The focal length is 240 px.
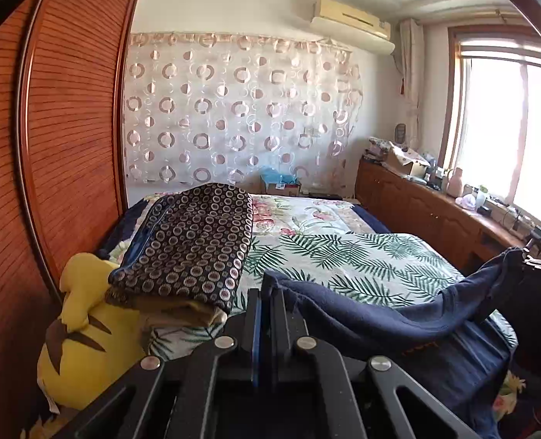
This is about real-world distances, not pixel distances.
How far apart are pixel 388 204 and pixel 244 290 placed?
6.111 feet

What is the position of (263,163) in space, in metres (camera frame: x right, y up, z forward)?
(-0.058, 0.505, 2.106)

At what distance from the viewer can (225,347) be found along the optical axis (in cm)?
6.8

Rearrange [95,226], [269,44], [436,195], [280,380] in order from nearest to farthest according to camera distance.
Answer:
[280,380] → [95,226] → [436,195] → [269,44]

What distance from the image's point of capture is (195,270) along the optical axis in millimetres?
287

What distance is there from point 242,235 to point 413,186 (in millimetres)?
1693

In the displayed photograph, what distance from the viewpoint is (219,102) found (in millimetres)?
1821

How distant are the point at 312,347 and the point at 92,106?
1.057 metres

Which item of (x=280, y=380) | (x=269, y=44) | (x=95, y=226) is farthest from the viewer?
(x=269, y=44)

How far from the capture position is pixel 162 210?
42.4 cm

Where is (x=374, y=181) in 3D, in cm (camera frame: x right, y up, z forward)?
(96.6, 36.4, 206.5)

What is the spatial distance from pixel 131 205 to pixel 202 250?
6.695ft

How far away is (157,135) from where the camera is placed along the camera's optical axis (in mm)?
1813

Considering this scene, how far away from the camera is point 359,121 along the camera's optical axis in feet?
6.899

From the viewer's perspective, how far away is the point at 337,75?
1889 millimetres

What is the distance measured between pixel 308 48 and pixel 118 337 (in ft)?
7.703

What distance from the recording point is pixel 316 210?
4.737 ft

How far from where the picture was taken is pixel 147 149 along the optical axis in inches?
72.22

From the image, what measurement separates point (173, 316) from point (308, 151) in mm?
2065

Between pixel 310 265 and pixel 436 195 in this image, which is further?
pixel 436 195

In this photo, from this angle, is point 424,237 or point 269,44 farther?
point 269,44

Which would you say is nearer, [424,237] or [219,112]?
[424,237]

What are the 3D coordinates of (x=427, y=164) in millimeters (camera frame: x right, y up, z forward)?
(1346, 503, 1693)
